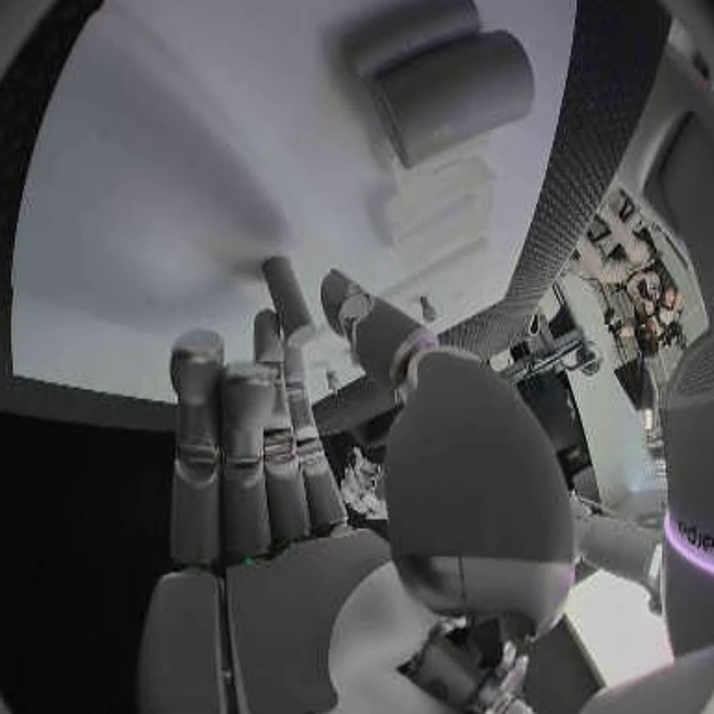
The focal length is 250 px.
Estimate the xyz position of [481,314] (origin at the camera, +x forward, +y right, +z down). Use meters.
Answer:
(0.357, 0.191, -0.055)

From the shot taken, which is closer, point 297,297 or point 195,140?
point 195,140

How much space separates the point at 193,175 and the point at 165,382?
0.601 ft

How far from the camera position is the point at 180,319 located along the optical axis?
0.472 ft

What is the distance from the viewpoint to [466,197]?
5.79 inches

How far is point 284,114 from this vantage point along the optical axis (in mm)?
79

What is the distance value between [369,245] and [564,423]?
1404mm

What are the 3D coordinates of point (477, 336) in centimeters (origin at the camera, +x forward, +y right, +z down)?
(45.4, 23.4, -3.5)

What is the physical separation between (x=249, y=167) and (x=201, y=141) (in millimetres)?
23

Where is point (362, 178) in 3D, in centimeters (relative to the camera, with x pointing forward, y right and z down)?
(11.9, 0.3, -7.4)

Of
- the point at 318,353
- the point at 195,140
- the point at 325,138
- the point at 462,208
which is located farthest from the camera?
the point at 318,353

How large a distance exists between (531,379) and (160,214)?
152.4 centimetres

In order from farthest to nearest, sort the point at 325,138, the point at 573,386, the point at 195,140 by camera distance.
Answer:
the point at 573,386
the point at 325,138
the point at 195,140

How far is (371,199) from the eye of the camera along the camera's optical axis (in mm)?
132

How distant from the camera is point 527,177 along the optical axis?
140 mm

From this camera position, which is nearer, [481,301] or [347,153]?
[347,153]

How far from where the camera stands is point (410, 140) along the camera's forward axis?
8.4 centimetres

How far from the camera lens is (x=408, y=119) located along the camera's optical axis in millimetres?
76

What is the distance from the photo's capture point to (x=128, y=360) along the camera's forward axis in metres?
0.15

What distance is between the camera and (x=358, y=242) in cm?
15.7

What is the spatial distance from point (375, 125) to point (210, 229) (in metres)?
0.09

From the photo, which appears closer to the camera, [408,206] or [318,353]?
[408,206]

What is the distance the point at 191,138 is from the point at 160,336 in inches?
4.79
